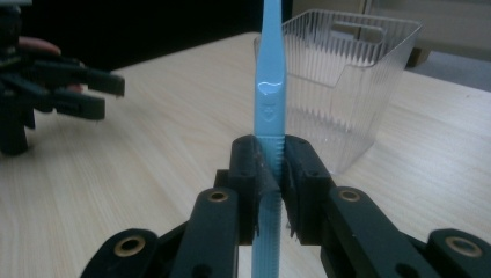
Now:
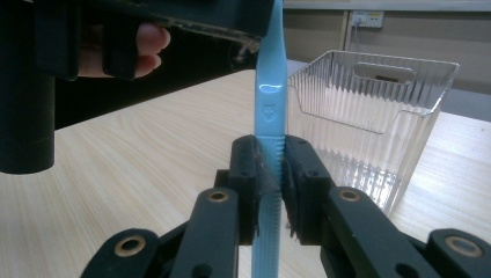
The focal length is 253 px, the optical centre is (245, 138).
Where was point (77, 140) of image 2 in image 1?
hidden
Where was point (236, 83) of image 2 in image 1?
[238, 46]
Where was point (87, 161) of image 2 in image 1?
hidden
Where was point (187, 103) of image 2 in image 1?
[187, 65]
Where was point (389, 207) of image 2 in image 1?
[343, 158]
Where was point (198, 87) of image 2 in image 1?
[201, 49]
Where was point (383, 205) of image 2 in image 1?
[338, 156]
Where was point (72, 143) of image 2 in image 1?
hidden
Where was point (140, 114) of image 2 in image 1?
[143, 73]
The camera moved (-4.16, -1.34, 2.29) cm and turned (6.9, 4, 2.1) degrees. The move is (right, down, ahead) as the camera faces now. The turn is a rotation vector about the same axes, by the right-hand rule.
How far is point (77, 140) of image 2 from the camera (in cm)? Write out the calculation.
Match in image 1: hidden, so can't triangulate
Depth ≈ 36.5 cm
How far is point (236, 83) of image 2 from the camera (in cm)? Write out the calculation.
Match in image 1: (238, 46)
Lens distortion: small
Without the rotation = (238, 46) rotated by (-6.9, -4, -2.1) degrees = (218, 79)
Parallax in x = 218 − 236 = -18 px
Pixels from centre = 218 − 245 = -27 px
Depth = (focal length × move right − pixels from centre × move ahead) / parallax = (253 × (-4.16) − (-27) × 2.29) / (-18) = (-1052.48 − (-61.83)) / (-18) = -990.65 / (-18) = 55.0 cm
